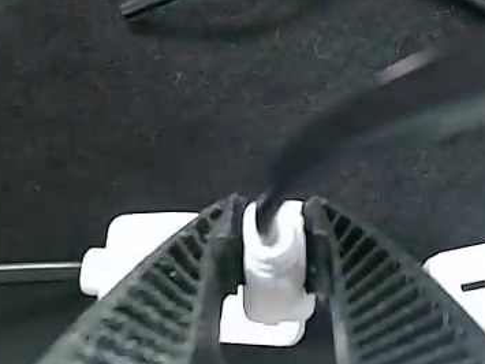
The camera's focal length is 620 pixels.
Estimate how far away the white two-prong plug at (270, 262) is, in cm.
12.2
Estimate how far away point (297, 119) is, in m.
0.176
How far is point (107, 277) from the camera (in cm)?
15.1
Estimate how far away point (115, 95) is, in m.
0.184
